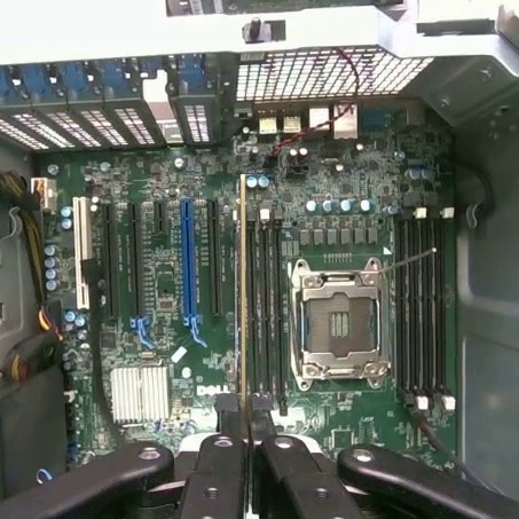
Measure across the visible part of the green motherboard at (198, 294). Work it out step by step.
True span ≈ 31.1 cm
Edges: (58, 299), (453, 286)
Apparent span = √((453 − 58)² + (299 − 286)²) = 395 px
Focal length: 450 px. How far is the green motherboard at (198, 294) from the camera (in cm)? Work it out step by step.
Depth = focal length × true span ÷ apparent span = 450 × 31.1 ÷ 395 = 35.4 cm
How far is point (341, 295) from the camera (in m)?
0.349
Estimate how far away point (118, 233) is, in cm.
35.8
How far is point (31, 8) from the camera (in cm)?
34.6
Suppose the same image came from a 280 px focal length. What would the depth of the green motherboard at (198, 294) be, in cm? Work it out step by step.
Depth = focal length × true span ÷ apparent span = 280 × 31.1 ÷ 395 = 22.0 cm
